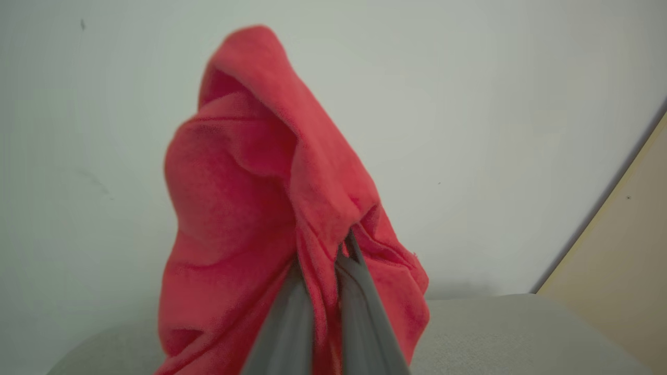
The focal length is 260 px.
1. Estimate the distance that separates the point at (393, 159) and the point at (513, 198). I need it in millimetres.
Approx. 339 millimeters
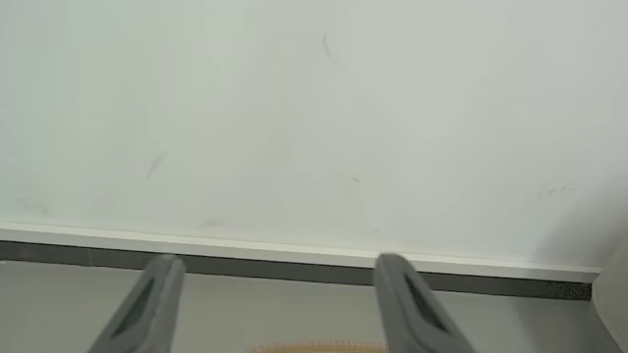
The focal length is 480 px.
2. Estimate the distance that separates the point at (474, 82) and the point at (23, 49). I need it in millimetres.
Approx. 551 millimeters
